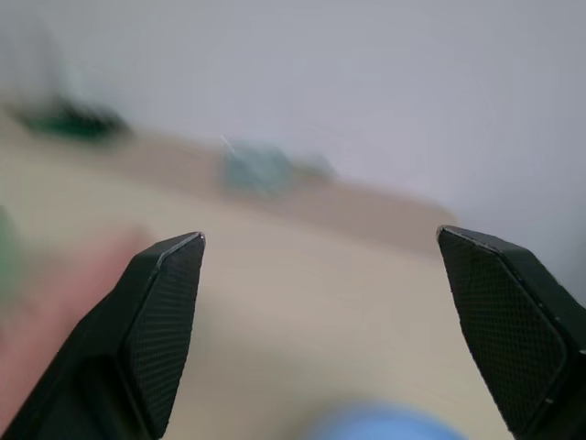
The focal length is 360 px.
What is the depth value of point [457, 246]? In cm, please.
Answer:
9.0 cm.
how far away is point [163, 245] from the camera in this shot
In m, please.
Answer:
0.086 m.
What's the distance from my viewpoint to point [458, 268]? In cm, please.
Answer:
9.1 cm.
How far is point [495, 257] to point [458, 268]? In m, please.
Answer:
0.018 m.
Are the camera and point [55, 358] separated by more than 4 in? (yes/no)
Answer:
No.
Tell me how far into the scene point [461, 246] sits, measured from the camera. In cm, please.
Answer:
8.9 cm.
